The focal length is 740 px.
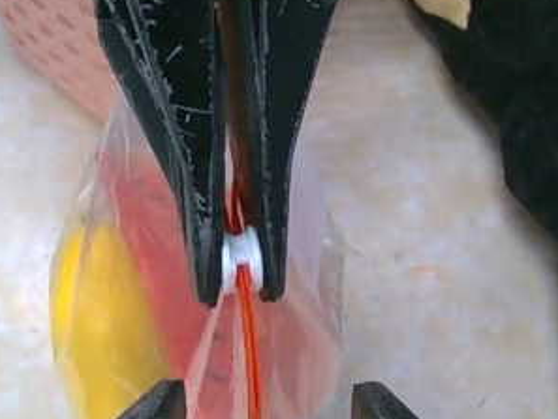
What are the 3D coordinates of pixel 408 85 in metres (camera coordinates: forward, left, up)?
(0.556, -0.096, 0.090)

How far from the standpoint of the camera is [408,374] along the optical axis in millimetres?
433

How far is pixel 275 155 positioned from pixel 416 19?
465 millimetres

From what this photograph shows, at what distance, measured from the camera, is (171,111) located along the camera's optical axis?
15.0 cm

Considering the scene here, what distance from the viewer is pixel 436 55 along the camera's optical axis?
0.575 metres

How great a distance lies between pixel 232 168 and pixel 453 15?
408mm

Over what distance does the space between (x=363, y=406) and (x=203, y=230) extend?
2.32 inches

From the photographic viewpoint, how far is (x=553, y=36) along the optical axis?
45.7 cm

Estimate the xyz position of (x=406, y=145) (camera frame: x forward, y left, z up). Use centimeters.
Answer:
(52.6, -9.0, 4.4)

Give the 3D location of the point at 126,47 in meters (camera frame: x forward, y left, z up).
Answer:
(0.185, 0.037, 0.039)

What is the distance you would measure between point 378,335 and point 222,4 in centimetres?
32.3

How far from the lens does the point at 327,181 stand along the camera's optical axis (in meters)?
0.502

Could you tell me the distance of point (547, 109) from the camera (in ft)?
1.501

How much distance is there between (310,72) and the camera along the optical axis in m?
0.154

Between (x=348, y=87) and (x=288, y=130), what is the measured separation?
0.399m

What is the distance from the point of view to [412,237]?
48.5 centimetres

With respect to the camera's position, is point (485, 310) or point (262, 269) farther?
point (485, 310)

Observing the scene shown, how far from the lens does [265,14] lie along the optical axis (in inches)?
5.65

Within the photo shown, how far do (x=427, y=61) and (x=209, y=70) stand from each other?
0.450 metres
